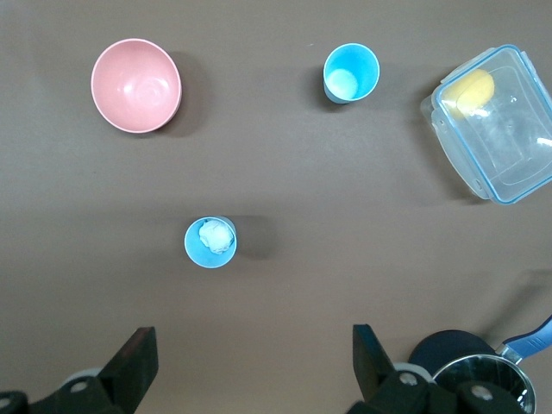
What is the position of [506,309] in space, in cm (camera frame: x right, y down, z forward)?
(39.5, 17.4, 57.2)

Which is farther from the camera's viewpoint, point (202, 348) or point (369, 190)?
point (202, 348)

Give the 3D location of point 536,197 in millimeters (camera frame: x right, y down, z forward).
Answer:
(425, -17, 544)

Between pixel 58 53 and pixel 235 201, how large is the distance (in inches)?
14.62

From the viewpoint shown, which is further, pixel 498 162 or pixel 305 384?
pixel 305 384

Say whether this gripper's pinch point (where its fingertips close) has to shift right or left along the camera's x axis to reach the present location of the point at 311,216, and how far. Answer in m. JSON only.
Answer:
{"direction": "right", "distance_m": 0.067}

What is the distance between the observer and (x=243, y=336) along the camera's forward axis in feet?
1.936

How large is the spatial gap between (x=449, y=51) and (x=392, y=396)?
57.0 cm

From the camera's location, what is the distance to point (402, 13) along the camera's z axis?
0.513 meters

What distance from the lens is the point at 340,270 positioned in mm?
569

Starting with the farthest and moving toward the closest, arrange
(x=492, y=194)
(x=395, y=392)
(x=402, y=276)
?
(x=402, y=276), (x=492, y=194), (x=395, y=392)

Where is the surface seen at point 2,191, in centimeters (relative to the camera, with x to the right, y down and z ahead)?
(-47.2, -2.8, 56.5)

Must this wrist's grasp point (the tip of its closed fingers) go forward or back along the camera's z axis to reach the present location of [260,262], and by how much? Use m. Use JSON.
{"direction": "forward", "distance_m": 0.408}

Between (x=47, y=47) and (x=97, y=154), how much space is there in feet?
0.607

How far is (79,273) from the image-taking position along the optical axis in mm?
581

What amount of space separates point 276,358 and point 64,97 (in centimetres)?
57.1

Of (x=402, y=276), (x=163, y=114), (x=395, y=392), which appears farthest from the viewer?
(x=402, y=276)

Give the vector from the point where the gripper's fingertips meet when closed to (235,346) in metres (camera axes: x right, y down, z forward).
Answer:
(-0.066, 0.186, 0.429)

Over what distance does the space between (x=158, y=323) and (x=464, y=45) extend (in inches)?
27.04

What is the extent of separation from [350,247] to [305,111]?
237 millimetres

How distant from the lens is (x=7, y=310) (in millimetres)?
593

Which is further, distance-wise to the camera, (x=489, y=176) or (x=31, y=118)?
(x=31, y=118)

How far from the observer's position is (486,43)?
51.5 centimetres

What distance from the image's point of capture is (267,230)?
1.850 feet

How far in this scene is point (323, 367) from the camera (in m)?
0.595

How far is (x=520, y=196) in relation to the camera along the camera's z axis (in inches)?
18.65

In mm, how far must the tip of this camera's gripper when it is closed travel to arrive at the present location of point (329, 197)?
409
